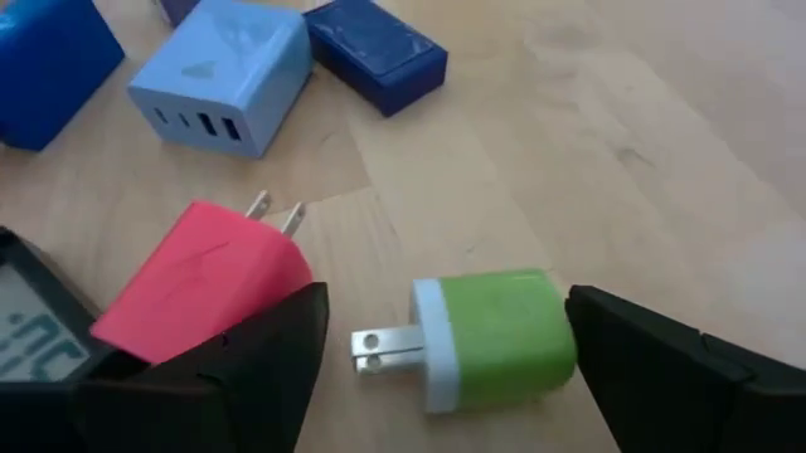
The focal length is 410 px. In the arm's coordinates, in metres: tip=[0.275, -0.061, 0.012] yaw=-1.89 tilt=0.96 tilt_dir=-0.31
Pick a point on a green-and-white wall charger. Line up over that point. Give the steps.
Green-and-white wall charger: pixel (485, 339)
Spot straight below the gripper: (444, 297)
Error right in the image ≈ 0.008 m
Error up in the image ≈ -0.014 m
Image right, in the arm's axes = (cos(yaw), sin(yaw)) = (cos(-1.89), sin(-1.89)) = (-0.314, -0.949)
Image up, in the arm's axes = (-sin(yaw), cos(yaw)) = (0.949, -0.314)
Move = error right × image right + error up × image up = 0.008 × (-0.314, -0.949) + (-0.014) × (0.949, -0.314) = (-0.016, -0.003) m
New position = tip + move = (0.275, -0.061) + (-0.016, -0.003) = (0.259, -0.064) m
Distance to move = √((-0.016)² + (-0.003)²) = 0.016 m
Already lined up (within 0.02 m)? 0.016 < 0.02, so yes
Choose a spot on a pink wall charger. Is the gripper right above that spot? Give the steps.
Pink wall charger: pixel (202, 283)
Spot straight below the gripper: (444, 297)
Error right in the image ≈ -0.059 m
Error up in the image ≈ -0.005 m, ignoring height (the point only appears above the landing spot because of the viewpoint)
Image right, in the arm's axes = (cos(yaw), sin(yaw)) = (cos(-1.89), sin(-1.89)) = (-0.314, -0.949)
Image up, in the arm's axes = (-sin(yaw), cos(yaw)) = (0.949, -0.314)
Move = error right × image right + error up × image up = -0.059 × (-0.314, -0.949) + (-0.005) × (0.949, -0.314) = (0.014, 0.058) m
New position = tip + move = (0.275, -0.061) + (0.014, 0.058) = (0.289, -0.003) m
Distance to move = √(0.014² + 0.058²) = 0.060 m
Lined up (within 0.02 m)? 0.060 ≥ 0.02, so no
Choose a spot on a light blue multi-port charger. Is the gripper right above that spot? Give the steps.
Light blue multi-port charger: pixel (227, 69)
Spot straight below the gripper: (444, 297)
Error right in the image ≈ -0.076 m
Error up in the image ≈ 0.083 m
Image right, in the arm's axes = (cos(yaw), sin(yaw)) = (cos(-1.89), sin(-1.89)) = (-0.314, -0.949)
Image up, in the arm's axes = (-sin(yaw), cos(yaw)) = (0.949, -0.314)
Move = error right × image right + error up × image up = -0.076 × (-0.314, -0.949) + 0.083 × (0.949, -0.314) = (0.103, 0.046) m
New position = tip + move = (0.275, -0.061) + (0.103, 0.046) = (0.378, -0.015) m
Distance to move = √(0.103² + 0.046²) = 0.113 m
Lined up (within 0.02 m)? 0.113 ≥ 0.02, so no
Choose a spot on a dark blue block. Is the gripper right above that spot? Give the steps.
Dark blue block: pixel (375, 53)
Spot straight below the gripper: (444, 297)
Error right in the image ≈ -0.023 m
Error up in the image ≈ 0.109 m
Image right, in the arm's axes = (cos(yaw), sin(yaw)) = (cos(-1.89), sin(-1.89)) = (-0.314, -0.949)
Image up, in the arm's axes = (-sin(yaw), cos(yaw)) = (0.949, -0.314)
Move = error right × image right + error up × image up = -0.023 × (-0.314, -0.949) + 0.109 × (0.949, -0.314) = (0.111, -0.012) m
New position = tip + move = (0.275, -0.061) + (0.111, -0.012) = (0.386, -0.073) m
Distance to move = √(0.111² + (-0.012)²) = 0.112 m
Lined up (within 0.02 m)? 0.112 ≥ 0.02, so no
